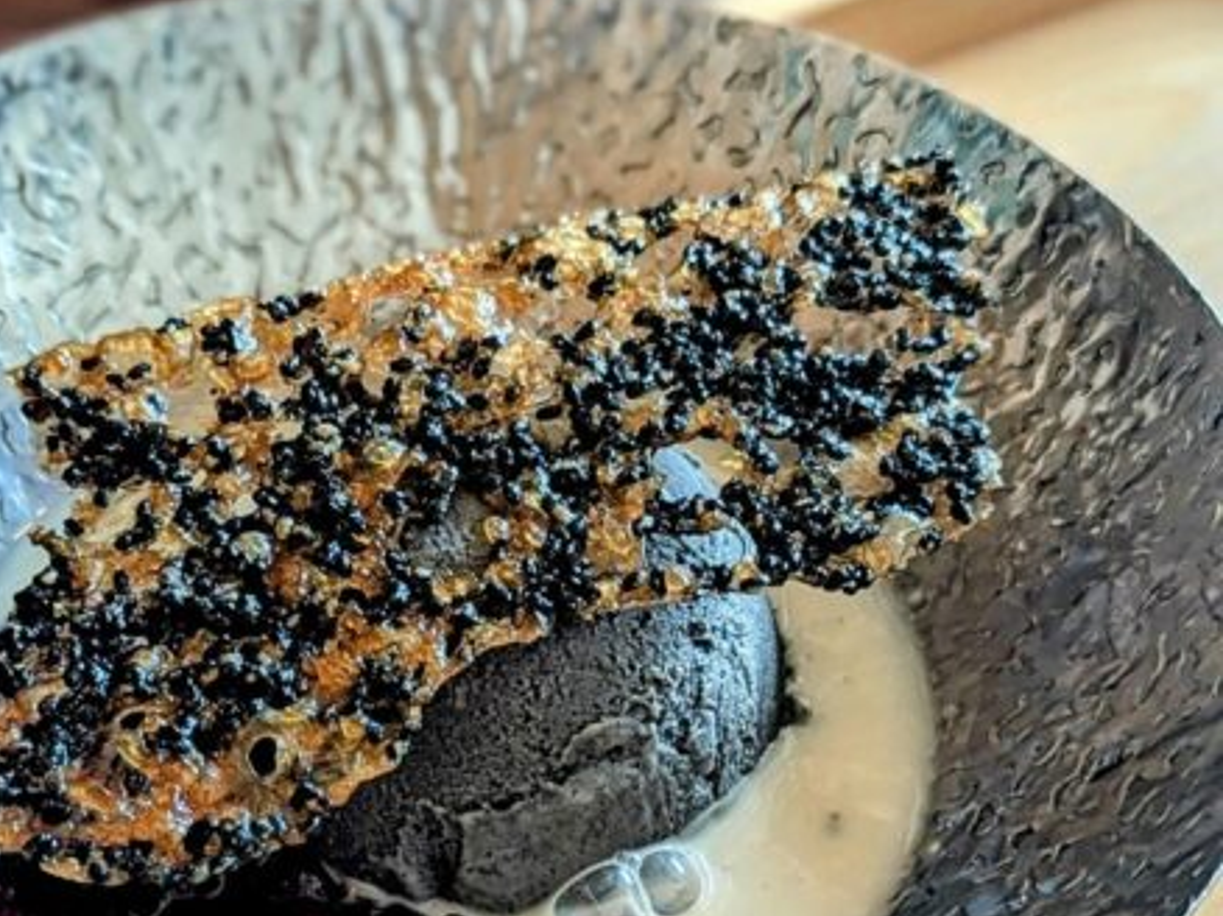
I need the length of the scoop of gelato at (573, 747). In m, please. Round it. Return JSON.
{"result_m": 0.06}
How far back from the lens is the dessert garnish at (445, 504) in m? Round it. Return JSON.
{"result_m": 0.44}
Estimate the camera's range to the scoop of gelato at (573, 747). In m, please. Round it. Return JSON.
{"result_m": 0.46}
